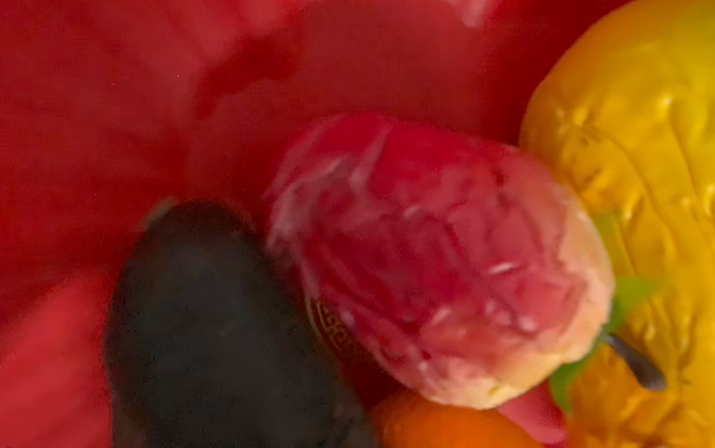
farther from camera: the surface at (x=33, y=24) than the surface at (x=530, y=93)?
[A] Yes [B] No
[B]

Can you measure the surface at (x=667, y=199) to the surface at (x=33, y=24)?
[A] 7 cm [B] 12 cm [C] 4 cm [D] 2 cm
[B]

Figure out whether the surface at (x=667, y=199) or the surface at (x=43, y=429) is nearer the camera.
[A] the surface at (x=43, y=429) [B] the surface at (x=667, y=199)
[A]

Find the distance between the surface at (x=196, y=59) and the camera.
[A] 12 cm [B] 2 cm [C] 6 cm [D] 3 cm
[A]

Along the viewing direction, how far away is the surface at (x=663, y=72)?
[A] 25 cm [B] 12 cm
[B]

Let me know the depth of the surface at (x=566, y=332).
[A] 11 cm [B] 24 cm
[A]

